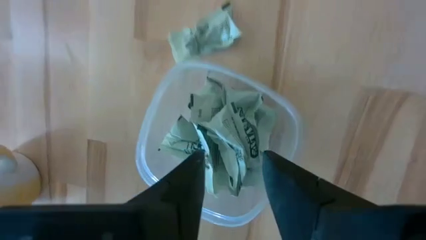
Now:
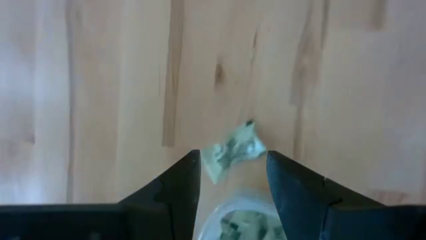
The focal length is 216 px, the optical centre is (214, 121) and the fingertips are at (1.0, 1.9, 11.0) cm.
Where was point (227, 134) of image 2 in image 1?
[200, 17]
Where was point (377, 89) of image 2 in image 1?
out of view
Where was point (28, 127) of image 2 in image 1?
out of view
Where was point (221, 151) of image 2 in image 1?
[191, 34]
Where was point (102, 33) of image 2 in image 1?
out of view
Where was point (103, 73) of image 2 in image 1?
out of view
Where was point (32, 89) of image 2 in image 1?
out of view
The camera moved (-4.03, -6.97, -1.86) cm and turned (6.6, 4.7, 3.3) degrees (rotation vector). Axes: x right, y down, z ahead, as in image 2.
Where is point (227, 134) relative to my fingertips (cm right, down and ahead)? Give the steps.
Same point in image 1: (200, 17)
Lens distortion: small
Corrected for the turn = (200, 17) rotated by (-6.6, -4.7, -3.3) degrees = (178, 47)
Shift in y = 47 - 134 = -87 px
Pixels from centre = 47 - 121 = -74 px
Depth = (focal length * move down - pixels from centre * move ahead) / shift = (216 * (-6.97) - (-74) * (-1.86)) / (-87) = (-1505.52 - 137.64) / (-87) = -1643.16 / (-87) = 18.9 cm
Right of the camera = (x - centre x) * depth / focal length = (227 - 214) * 18.9 / 216 = 1.1 cm
Down from the camera = (y - centre y) * depth / focal length = (134 - 121) * 18.9 / 216 = 1.1 cm
From the fingertips = (right, down, depth) - fingertips = (1.1, 1.1, 18.9) - (1.0, 1.9, 11.0) = (0.1, -0.8, 7.9) cm
Between the fingers? no
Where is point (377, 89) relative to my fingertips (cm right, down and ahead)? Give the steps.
Same point in image 1: out of view, so can't triangulate
Depth by eye ≈ 17.4 cm
Right of the camera ≈ 13.3 cm
Down from the camera ≈ -2.7 cm
From the fingertips = (right, down, depth) - fingertips = (13.3, -2.7, 17.4) - (1.0, 1.9, 11.0) = (12.3, -4.6, 6.4) cm
Between the fingers? no
